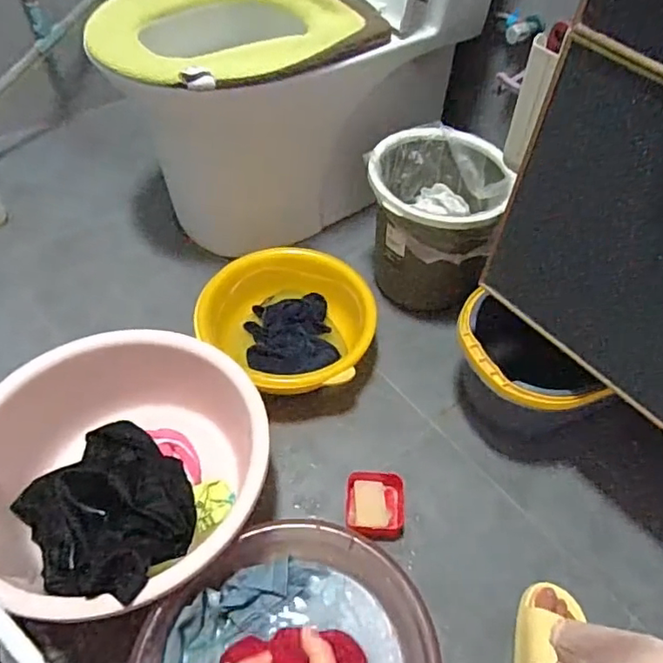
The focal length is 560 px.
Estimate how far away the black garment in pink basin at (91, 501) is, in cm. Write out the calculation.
Edge pixels: (44, 590), (182, 464)
Actual span ≈ 24.8 cm
Apparent span = √((182 - 44)² + (590 - 464)²) = 187 px
Distance = focal length × actual span / apparent span = 560 × 24.8 / 187 = 74.3 cm
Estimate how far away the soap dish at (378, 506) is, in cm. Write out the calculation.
Edge pixels: (374, 471), (374, 540)
Actual span ≈ 10.6 cm
Apparent span = 540 - 471 = 69 px
Distance = focal length × actual span / apparent span = 560 × 10.6 / 69 = 86.0 cm
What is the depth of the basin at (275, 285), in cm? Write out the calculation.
Edge pixels: (193, 320), (377, 320)
Actual span ≈ 32.6 cm
Apparent span = 377 - 193 = 184 px
Distance = focal length × actual span / apparent span = 560 × 32.6 / 184 = 99.2 cm
